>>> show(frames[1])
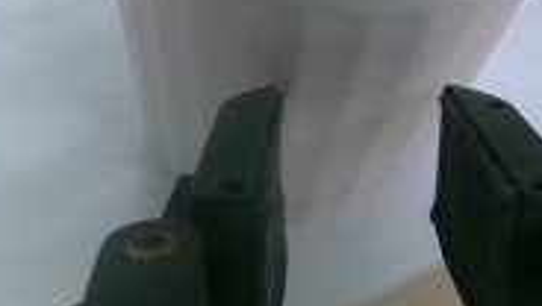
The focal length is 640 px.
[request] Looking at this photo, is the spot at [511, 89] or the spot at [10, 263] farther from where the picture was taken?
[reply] the spot at [511, 89]
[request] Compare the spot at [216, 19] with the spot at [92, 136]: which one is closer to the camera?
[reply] the spot at [216, 19]
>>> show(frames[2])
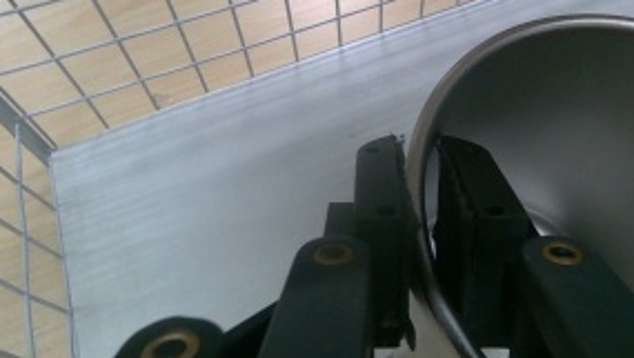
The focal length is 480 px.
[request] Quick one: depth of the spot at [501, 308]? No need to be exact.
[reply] 8 cm
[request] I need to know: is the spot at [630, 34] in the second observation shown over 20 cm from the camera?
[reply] no
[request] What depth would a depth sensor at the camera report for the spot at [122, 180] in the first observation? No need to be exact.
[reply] 17 cm
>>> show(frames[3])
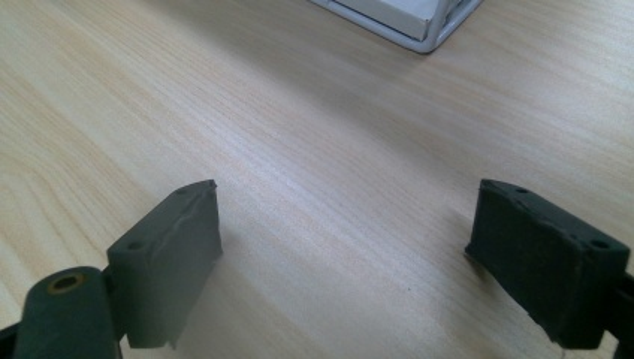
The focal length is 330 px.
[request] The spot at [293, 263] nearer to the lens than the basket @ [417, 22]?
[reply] yes
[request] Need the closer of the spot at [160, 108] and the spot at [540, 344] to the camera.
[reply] the spot at [540, 344]
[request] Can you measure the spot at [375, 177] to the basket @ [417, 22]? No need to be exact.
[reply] 7 cm
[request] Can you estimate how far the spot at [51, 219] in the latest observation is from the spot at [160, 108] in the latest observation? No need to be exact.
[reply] 5 cm
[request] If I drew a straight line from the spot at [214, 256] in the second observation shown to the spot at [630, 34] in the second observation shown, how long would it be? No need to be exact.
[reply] 17 cm
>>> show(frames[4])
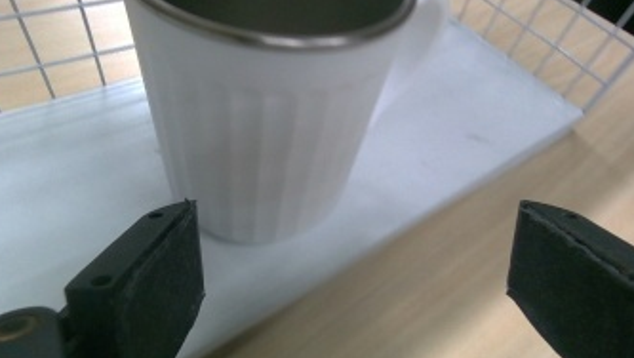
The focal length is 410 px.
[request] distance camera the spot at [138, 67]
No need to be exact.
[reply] 25 cm
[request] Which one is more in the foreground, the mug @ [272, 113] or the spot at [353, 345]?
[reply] the mug @ [272, 113]
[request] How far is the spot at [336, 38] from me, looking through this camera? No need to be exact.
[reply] 10 cm
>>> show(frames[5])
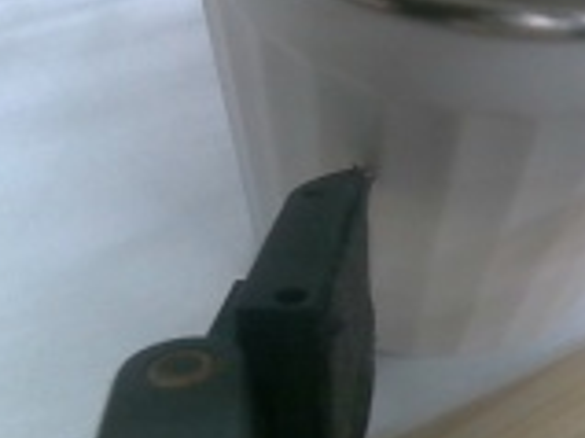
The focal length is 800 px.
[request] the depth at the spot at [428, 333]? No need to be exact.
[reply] 15 cm
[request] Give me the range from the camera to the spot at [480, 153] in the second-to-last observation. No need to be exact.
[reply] 24 cm
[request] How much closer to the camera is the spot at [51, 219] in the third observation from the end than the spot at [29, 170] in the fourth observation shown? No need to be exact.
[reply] 7 cm
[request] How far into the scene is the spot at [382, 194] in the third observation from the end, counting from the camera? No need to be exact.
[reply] 11 cm
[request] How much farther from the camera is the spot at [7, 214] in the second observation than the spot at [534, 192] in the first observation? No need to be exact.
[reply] 17 cm
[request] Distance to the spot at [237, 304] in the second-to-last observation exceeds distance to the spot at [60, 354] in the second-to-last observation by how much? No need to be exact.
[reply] 11 cm
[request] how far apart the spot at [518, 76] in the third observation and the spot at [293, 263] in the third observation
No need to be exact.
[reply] 12 cm
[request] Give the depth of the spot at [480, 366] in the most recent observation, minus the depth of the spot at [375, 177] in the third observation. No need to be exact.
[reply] 5 cm
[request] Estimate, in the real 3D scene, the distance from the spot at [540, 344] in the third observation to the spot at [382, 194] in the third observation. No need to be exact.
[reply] 6 cm
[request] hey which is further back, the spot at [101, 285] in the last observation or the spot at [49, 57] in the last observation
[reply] the spot at [49, 57] in the last observation
